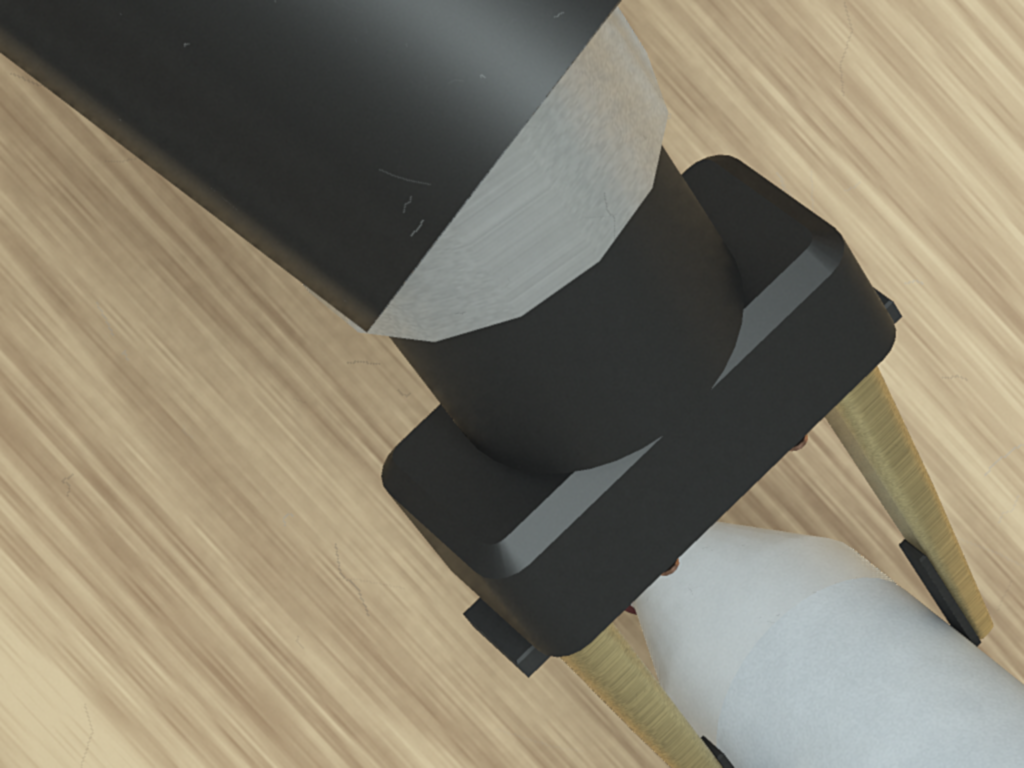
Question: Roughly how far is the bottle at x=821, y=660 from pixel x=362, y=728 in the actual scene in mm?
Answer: 216

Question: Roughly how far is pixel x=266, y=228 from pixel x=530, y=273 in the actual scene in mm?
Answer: 56

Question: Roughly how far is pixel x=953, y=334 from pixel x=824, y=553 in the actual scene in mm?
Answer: 169

